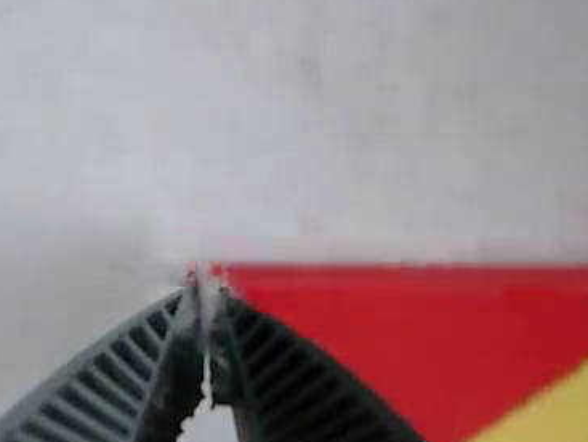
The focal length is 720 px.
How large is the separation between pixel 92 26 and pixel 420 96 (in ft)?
0.195

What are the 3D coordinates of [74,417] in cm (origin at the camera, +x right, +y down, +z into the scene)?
(-2.8, 2.5, 9.3)

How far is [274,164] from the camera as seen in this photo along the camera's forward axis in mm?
136

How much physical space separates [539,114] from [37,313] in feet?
0.349

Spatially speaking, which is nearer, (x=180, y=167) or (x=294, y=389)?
(x=294, y=389)

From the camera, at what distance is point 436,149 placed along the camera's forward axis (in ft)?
0.452

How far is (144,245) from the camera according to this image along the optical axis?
0.467ft

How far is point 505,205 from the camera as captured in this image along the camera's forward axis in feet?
0.478

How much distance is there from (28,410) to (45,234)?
53 millimetres

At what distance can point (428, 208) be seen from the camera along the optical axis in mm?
145

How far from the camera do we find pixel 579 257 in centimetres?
15.3

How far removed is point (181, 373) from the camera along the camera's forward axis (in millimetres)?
109

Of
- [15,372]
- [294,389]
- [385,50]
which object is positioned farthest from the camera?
[15,372]

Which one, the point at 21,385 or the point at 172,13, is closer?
the point at 172,13

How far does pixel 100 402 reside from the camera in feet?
0.314

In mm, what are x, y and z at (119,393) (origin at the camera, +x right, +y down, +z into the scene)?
(-24, 23, 98)

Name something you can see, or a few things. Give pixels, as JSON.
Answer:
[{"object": "red triangle", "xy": [455, 337]}]

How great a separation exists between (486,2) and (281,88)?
37 mm
